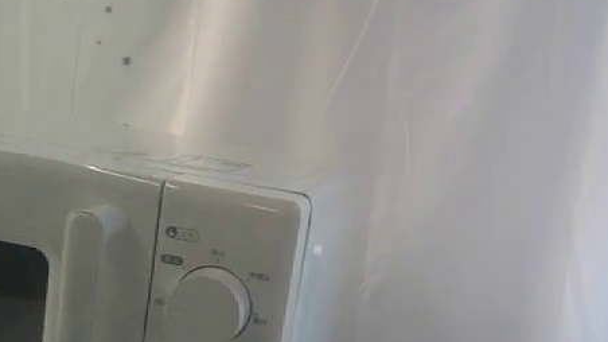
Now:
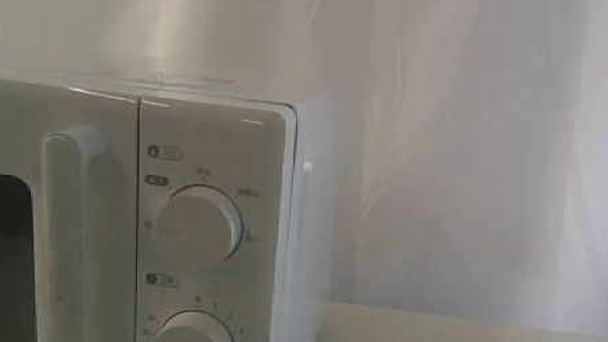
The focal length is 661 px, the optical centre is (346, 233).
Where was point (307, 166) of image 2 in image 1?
[316, 250]
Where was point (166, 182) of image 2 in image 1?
[180, 262]
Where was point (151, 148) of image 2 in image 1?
[169, 229]
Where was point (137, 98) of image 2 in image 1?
[161, 182]
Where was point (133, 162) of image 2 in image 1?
[151, 241]
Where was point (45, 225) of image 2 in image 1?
[60, 297]
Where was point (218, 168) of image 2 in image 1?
[232, 252]
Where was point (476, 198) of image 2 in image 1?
[477, 287]
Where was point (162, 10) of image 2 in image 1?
[184, 90]
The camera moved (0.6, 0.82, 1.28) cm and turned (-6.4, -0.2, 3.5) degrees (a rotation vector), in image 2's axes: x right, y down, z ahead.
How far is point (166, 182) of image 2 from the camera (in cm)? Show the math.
In image 1: (180, 262)
Lens distortion: small
Corrected for the turn = (180, 262) rotated by (6.4, 0.2, -3.5) degrees = (182, 198)
Parallax in x = 182 - 166 = 16 px
Pixels from centre = 182 - 346 = -164 px
Depth = (focal length * move right - pixels from centre * move ahead) / parallax = (661 * 0.6 - (-164) * 1.28) / 16 = (396.6 - (-209.92)) / 16 = 606.52 / 16 = 37.9 cm
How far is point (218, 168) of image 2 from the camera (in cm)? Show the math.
In image 1: (232, 252)
Lens distortion: small
Corrected for the turn = (232, 252) rotated by (6.4, 0.2, -3.5) degrees = (233, 185)
Parallax in y = 185 - 168 = 17 px
Pixels from centre = 185 - 233 = -48 px
Depth = (focal length * move down - pixels from centre * move ahead) / parallax = (661 * 0.82 - (-48) * 1.28) / 17 = (542.02 - (-61.44)) / 17 = 603.46 / 17 = 35.5 cm
